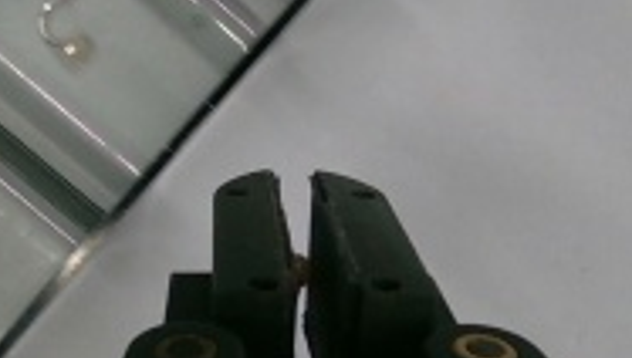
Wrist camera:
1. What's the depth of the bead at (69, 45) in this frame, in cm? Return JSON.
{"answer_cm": 15.8}
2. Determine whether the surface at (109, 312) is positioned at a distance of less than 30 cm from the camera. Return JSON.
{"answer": true}
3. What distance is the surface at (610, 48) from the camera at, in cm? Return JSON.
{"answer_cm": 17.1}
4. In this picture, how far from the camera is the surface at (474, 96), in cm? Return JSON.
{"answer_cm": 17.0}
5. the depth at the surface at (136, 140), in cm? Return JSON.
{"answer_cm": 16.3}
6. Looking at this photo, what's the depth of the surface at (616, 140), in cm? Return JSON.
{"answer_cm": 17.5}
